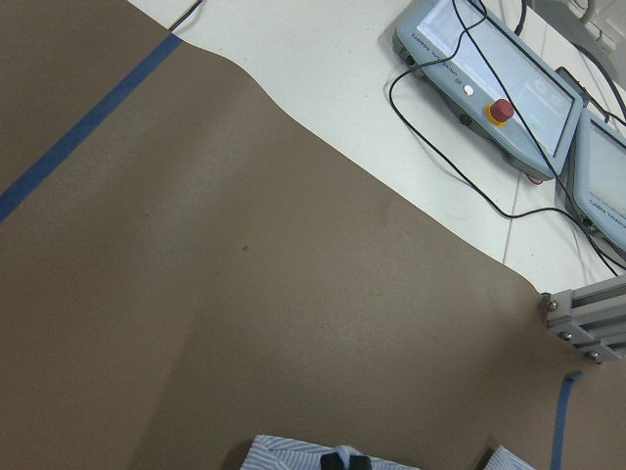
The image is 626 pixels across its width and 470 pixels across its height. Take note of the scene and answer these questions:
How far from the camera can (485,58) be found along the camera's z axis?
0.650 metres

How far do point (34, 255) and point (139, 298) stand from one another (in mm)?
57

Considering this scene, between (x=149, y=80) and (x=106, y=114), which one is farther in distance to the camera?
(x=149, y=80)

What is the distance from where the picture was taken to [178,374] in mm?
245

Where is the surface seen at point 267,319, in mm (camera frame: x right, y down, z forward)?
(-28, 50, 279)

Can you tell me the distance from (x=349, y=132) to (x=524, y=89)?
322 millimetres

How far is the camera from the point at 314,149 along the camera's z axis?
0.347 meters

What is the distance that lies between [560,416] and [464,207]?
0.889ft

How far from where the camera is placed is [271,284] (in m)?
0.289

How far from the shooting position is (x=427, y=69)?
590 millimetres

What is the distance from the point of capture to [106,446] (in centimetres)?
21.8

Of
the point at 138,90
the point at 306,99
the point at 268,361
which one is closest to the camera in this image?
the point at 268,361

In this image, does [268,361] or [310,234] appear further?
[310,234]

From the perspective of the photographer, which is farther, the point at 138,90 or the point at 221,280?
the point at 138,90

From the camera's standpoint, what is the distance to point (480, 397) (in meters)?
0.328

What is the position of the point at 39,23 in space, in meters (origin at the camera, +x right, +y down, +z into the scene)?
(-0.174, -0.136, 0.287)

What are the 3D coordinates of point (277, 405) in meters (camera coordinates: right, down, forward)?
(-0.021, 0.097, 0.261)

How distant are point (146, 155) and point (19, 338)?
12.6 cm

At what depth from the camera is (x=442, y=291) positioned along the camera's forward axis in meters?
0.350

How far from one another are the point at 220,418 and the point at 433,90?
20.76 inches

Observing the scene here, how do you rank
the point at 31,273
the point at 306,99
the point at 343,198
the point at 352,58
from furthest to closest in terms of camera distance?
the point at 352,58, the point at 306,99, the point at 343,198, the point at 31,273

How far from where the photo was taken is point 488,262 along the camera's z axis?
38.1 cm

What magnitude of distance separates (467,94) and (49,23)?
0.483 metres
